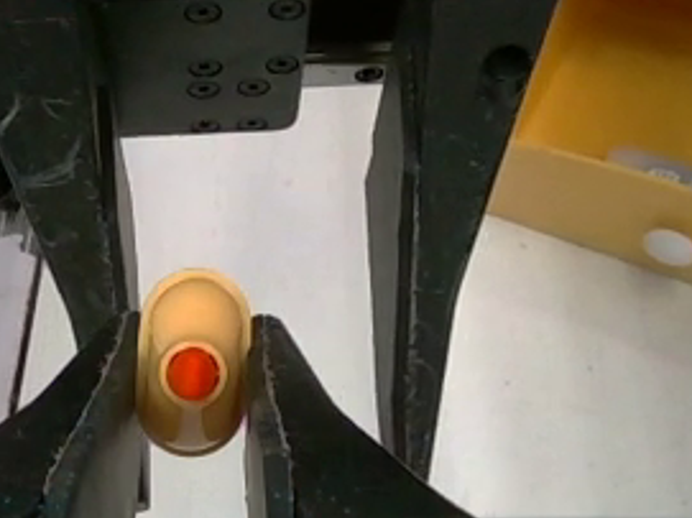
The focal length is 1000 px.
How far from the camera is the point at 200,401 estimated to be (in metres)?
0.123

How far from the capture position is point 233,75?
190 mm

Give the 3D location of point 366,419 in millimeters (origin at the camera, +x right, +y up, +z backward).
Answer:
(8, -69, -438)

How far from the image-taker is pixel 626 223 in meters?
0.428

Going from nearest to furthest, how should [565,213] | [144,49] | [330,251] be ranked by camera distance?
[144,49] → [565,213] → [330,251]

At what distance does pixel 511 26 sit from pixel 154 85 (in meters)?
0.074

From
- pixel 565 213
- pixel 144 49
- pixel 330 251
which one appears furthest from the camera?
pixel 330 251

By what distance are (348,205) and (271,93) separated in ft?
0.997

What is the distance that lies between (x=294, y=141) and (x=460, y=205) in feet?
1.221

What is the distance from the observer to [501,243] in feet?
1.550

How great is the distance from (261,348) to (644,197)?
1.013 ft

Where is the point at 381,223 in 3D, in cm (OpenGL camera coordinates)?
(0.6, 0.7, -18.7)

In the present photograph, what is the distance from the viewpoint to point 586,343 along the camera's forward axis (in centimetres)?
43.9

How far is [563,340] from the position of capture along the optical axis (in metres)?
0.442

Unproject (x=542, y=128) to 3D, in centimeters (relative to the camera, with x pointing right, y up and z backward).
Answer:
(9.5, 6.4, -49.7)

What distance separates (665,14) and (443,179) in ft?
1.314

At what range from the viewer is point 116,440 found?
99mm

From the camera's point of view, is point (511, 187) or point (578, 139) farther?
point (578, 139)

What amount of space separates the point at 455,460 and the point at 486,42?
297 millimetres

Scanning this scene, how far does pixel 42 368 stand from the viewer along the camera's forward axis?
1.583ft

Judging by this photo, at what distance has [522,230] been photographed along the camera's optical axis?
47.4 centimetres

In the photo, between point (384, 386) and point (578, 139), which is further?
point (578, 139)
